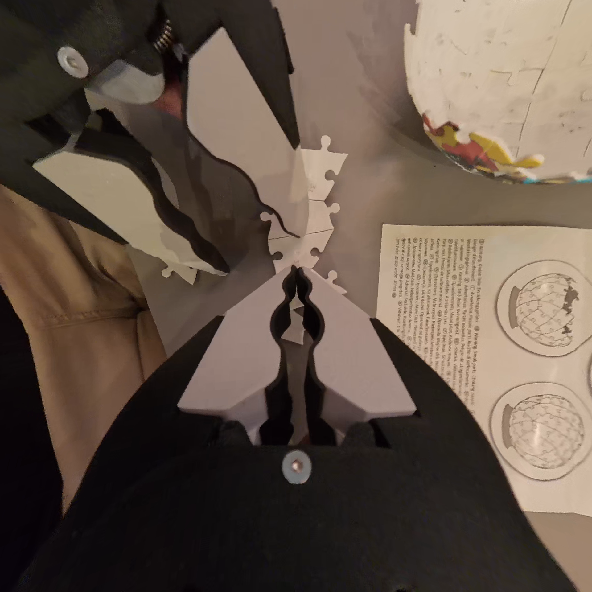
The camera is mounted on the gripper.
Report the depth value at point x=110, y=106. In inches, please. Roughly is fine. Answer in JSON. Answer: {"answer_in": 7}
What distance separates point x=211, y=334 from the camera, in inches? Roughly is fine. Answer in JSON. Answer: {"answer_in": 3}
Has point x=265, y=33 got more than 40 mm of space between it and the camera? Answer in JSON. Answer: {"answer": true}
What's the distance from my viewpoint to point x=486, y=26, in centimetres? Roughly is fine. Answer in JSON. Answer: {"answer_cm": 13}
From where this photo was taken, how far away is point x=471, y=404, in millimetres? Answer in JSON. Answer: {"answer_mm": 139}
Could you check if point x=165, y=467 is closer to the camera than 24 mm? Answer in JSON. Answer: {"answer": false}
